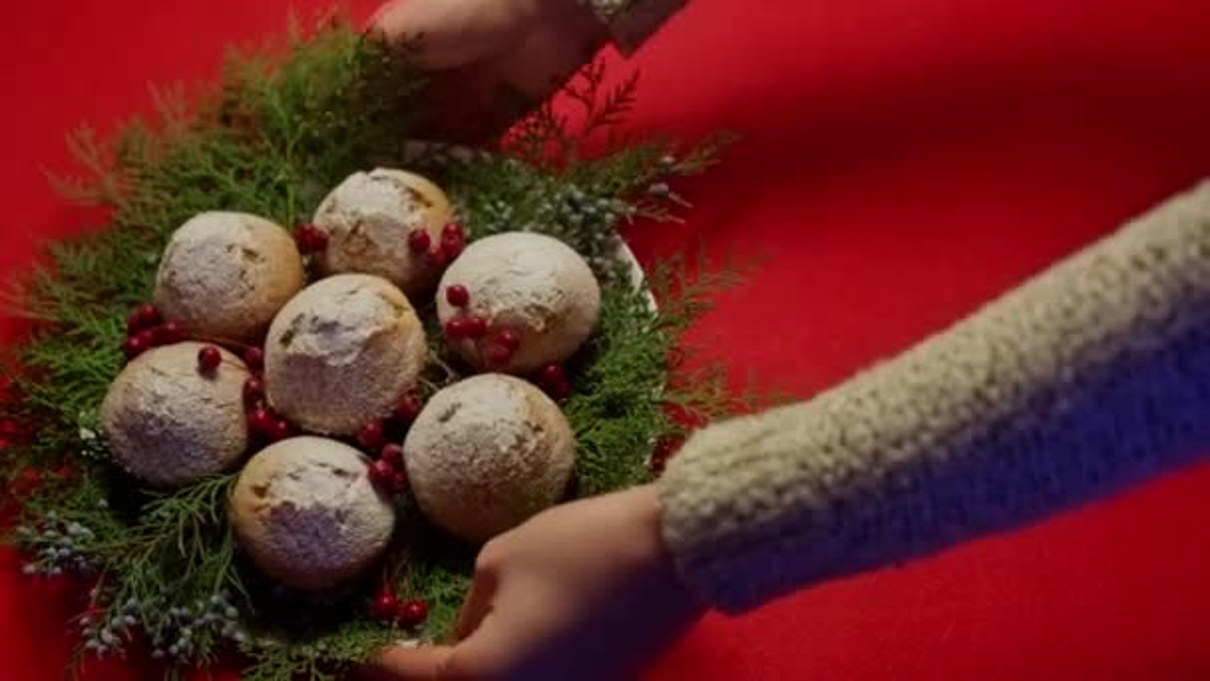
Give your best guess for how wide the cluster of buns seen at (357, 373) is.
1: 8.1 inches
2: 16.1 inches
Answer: 1
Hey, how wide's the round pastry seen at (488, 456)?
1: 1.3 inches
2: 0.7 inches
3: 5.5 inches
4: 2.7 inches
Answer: 4
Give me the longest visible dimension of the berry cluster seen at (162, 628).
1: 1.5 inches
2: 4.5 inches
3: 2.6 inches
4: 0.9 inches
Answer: 3
